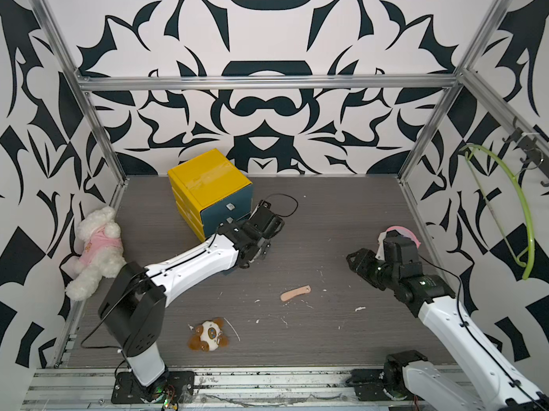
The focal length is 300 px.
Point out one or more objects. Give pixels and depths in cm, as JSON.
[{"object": "yellow drawer cabinet", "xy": [197, 186], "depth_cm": 85.7}, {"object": "white plush dog pink shirt", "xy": [102, 254], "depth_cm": 89.1}, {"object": "green toy bow", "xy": [528, 265], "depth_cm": 67.9}, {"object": "brown white plush toy", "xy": [209, 336], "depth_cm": 80.7}]
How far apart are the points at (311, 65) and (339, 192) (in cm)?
51.1
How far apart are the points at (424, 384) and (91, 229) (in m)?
0.974
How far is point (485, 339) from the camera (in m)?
0.480
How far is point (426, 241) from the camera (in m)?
1.092
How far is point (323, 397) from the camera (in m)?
0.744
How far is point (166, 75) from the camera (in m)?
0.939
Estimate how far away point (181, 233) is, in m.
0.572
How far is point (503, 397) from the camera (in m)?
0.412
